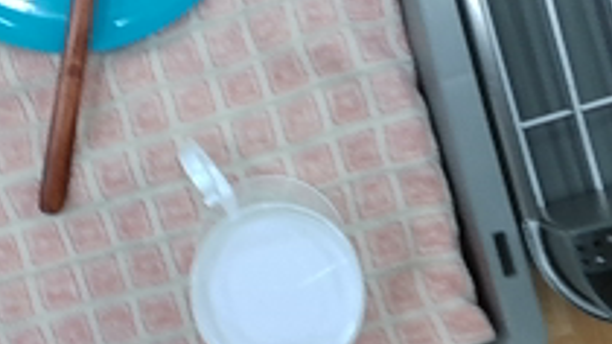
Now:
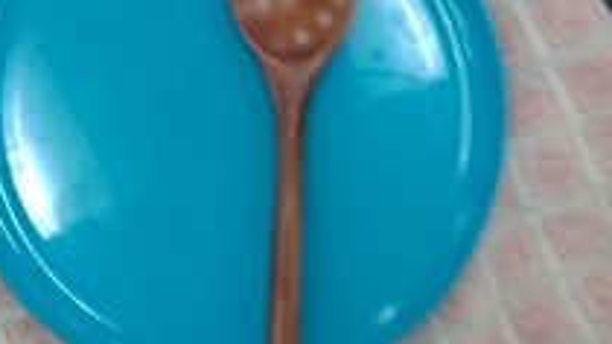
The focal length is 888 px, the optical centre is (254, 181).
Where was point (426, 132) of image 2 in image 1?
out of view
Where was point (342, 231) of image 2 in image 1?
out of view
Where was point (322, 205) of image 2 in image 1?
out of view
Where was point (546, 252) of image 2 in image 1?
out of view
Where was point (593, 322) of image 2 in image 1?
[301, 31]
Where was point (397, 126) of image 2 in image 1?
out of view
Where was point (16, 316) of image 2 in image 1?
out of view
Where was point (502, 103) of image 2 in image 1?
out of view
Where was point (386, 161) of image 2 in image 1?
out of view
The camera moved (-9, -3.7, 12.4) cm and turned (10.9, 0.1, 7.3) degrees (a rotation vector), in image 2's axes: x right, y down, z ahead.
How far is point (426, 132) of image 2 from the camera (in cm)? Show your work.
Same point in image 1: out of view, so can't triangulate
Depth ≈ 28.4 cm
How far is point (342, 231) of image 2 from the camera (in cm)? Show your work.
Same point in image 1: out of view, so can't triangulate
Depth ≈ 28.5 cm
